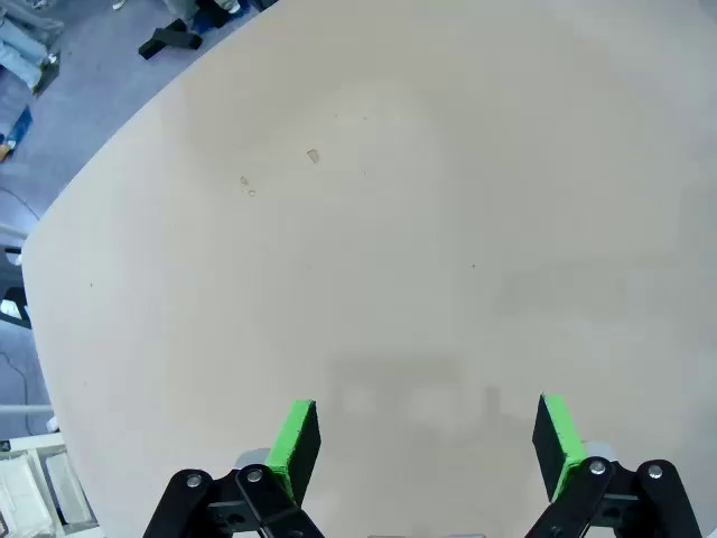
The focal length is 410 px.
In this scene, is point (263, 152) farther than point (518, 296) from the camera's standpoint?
Yes

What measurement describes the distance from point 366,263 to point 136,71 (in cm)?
207.1

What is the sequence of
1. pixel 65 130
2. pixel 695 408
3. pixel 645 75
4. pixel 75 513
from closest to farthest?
pixel 695 408 → pixel 645 75 → pixel 75 513 → pixel 65 130

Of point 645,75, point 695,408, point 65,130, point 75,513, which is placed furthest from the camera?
point 65,130

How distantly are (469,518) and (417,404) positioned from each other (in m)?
0.083

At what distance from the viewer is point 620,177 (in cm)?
22.2

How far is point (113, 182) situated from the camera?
342 mm

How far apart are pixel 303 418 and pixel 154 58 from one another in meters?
2.133

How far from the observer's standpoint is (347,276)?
261 millimetres

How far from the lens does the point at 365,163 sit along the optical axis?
0.271 metres

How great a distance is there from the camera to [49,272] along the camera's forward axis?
0.353m

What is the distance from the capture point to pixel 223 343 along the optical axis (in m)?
0.277

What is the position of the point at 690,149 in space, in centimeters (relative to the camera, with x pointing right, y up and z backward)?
(23.8, 8.9, -20.8)

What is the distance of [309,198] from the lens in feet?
0.911

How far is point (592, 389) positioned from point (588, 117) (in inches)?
7.10

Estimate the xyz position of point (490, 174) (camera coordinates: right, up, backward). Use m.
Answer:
(0.086, 0.064, -0.246)

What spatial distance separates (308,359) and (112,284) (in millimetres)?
204

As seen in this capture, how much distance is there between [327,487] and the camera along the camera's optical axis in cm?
23.9

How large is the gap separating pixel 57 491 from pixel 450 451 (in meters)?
1.675

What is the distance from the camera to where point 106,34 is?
187.1 cm

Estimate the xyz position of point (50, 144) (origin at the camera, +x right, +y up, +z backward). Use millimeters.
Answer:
(-1788, 760, -1792)

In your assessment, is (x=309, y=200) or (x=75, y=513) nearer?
(x=309, y=200)

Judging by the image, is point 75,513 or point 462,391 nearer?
point 462,391
